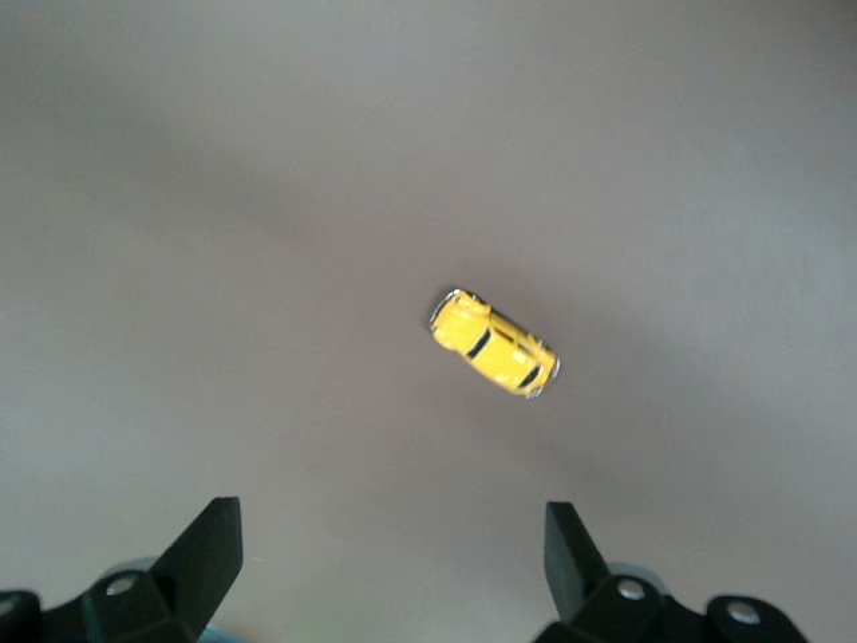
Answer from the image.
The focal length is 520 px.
lateral correction for the car near (492,344) (cm) = 6 to the right
